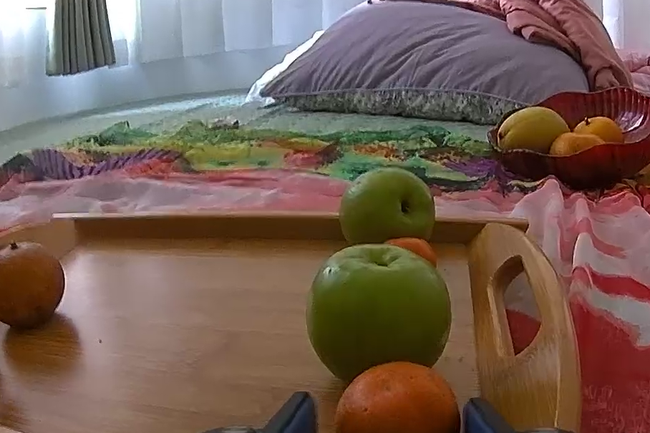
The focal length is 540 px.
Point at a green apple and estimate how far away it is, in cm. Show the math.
Position in the image: (380, 302)
Endpoints: (307, 322), (448, 294)
Apparent span = sqrt((448 - 307)**2 + (322 - 294)**2) = 144 px
Real span ~ 5.6 cm
Depth = focal length * real span / apparent span = 540 * 5.6 / 144 = 21.0 cm
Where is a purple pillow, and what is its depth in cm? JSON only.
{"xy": [388, 56], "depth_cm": 97.4}
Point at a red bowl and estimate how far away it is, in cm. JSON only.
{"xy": [631, 154], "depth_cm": 48.8}
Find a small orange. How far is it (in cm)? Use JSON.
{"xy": [396, 419], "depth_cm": 13.5}
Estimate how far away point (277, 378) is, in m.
0.222
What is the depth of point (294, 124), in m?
0.921
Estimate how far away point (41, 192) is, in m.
0.510
